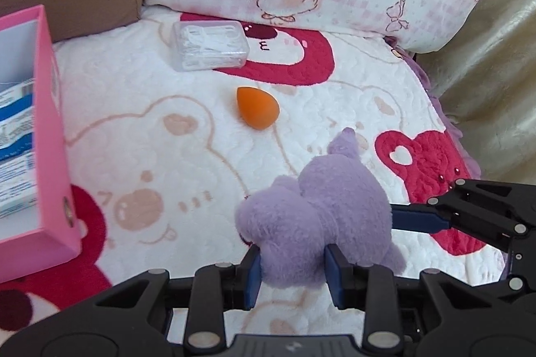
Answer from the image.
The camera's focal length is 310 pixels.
**Question:** In comparison to the purple plush toy, how is the orange makeup sponge placed relative to the camera: farther or closer?
**Answer:** farther

**Question:** To get to the open pink box at pixel column 49, row 124 in this view, which way must the purple plush toy slide, left or right?
**Answer:** left

**Question:** I need to know whether the orange makeup sponge is too wide for fingers that open to 100 mm. Is it? Return a boolean.
**Answer:** false

